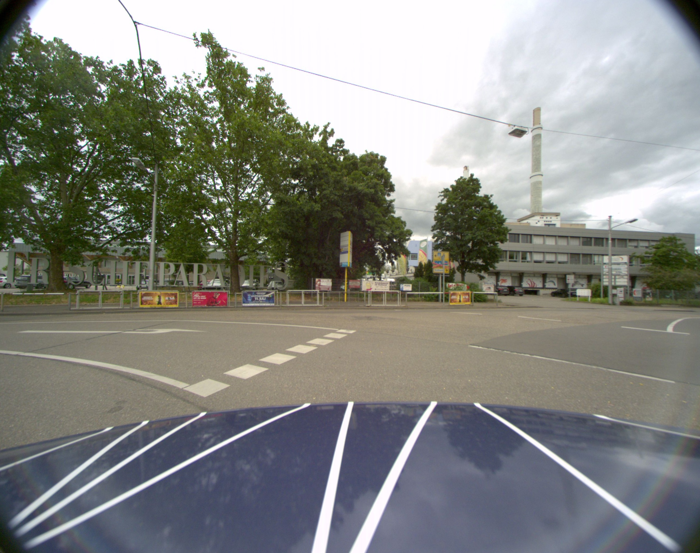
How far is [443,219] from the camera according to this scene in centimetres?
2249

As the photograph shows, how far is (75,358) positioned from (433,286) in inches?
796

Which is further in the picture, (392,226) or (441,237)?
(441,237)

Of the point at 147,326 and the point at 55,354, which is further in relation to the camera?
the point at 147,326

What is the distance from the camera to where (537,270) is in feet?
145

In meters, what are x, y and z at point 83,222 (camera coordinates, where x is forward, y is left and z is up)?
(17.07, 18.63, 3.91)

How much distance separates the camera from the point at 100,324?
352 inches

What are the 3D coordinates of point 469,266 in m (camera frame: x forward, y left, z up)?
(23.35, -11.25, 1.22)

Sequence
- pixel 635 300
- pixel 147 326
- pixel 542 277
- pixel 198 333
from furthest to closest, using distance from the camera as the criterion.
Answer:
1. pixel 542 277
2. pixel 635 300
3. pixel 147 326
4. pixel 198 333

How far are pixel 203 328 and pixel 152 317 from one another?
209 inches

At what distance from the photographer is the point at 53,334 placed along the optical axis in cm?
712

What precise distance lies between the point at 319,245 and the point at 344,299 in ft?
16.4

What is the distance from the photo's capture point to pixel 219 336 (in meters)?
6.99

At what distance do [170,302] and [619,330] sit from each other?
20351 mm

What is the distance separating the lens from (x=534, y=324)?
10030 mm

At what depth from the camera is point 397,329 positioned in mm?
8339

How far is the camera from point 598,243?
47279mm

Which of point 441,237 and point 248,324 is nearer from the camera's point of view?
point 248,324

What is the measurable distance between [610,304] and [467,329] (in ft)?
90.5

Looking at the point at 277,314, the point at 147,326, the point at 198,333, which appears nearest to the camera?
the point at 198,333

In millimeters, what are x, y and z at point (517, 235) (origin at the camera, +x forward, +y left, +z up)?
(44107, -29763, 7770)

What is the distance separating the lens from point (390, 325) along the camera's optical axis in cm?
926

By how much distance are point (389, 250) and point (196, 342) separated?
1696 cm
